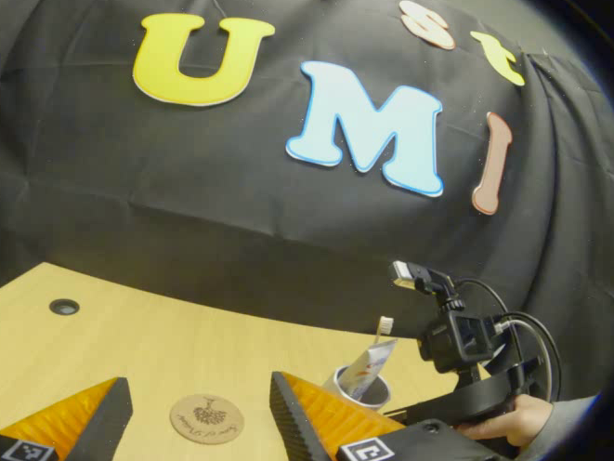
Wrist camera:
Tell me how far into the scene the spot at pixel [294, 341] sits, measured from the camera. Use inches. 24.1 inches.
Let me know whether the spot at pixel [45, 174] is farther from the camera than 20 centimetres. Yes.
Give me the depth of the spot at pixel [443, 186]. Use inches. 30.7 inches.
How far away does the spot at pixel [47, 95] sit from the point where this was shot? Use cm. 48.7 centimetres.
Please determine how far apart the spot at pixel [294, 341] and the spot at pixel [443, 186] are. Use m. 0.607 metres.
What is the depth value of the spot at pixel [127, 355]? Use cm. 36.0 centimetres.
